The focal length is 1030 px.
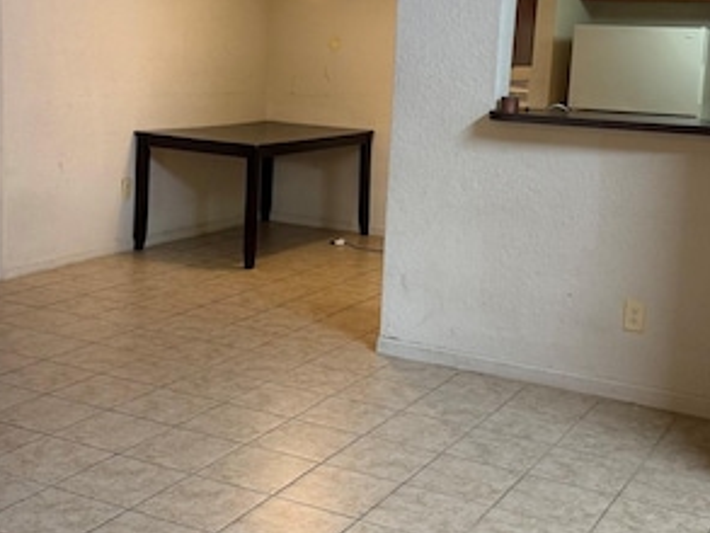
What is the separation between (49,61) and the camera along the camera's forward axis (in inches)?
207

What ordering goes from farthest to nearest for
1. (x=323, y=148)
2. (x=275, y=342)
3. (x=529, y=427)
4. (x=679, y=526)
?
(x=323, y=148)
(x=275, y=342)
(x=529, y=427)
(x=679, y=526)

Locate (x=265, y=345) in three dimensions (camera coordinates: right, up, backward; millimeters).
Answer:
(-380, -330, -4416)

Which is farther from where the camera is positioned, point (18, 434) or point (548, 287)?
point (548, 287)

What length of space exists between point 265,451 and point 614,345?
1417 mm

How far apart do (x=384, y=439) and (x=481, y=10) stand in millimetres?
1652

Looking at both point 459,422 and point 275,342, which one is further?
point 275,342

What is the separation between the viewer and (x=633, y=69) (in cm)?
479

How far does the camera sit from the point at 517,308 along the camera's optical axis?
4055mm

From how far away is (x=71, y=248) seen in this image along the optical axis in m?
5.66

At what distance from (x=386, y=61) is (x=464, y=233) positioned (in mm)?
2691

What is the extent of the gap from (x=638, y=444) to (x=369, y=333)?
1.49 metres

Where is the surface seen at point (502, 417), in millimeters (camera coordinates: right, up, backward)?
(524, -533, -3692)

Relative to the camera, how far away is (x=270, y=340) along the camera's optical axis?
448cm

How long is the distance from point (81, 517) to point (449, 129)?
6.73 feet

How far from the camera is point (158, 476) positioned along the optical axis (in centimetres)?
309

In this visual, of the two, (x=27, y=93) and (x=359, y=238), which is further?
(x=359, y=238)

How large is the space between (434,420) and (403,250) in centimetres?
85

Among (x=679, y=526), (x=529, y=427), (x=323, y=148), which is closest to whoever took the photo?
(x=679, y=526)

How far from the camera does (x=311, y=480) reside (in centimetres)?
311

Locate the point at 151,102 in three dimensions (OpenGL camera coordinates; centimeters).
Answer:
(-119, 96, -599)

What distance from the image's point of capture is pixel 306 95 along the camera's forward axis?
6879mm

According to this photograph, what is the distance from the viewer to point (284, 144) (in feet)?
19.0
